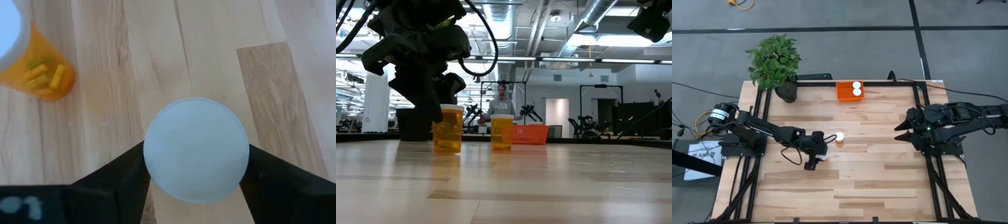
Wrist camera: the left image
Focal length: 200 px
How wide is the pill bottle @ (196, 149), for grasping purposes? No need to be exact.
roughly 4 cm

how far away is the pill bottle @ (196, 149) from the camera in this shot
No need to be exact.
roughly 8 cm

